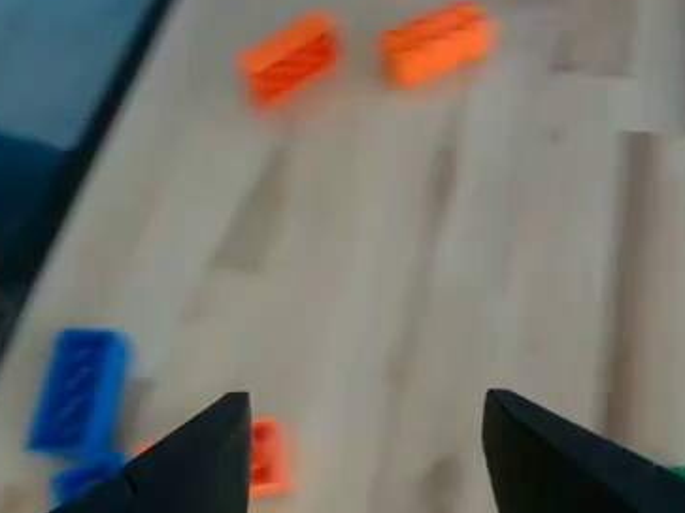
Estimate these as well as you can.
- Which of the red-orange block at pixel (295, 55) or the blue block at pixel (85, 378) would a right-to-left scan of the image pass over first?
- the red-orange block
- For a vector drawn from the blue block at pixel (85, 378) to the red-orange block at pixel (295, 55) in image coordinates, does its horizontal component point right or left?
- right
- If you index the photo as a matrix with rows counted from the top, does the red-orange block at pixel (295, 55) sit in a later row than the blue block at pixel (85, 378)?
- no
